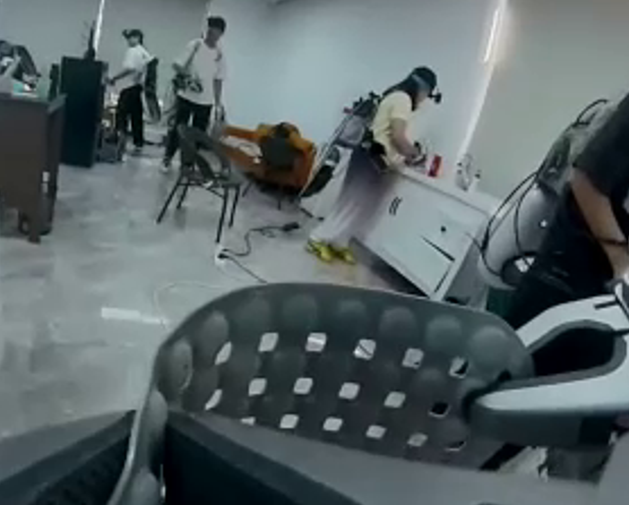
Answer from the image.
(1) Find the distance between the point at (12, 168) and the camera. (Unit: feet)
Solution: 3.7
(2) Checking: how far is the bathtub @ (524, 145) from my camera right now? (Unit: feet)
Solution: not in the image
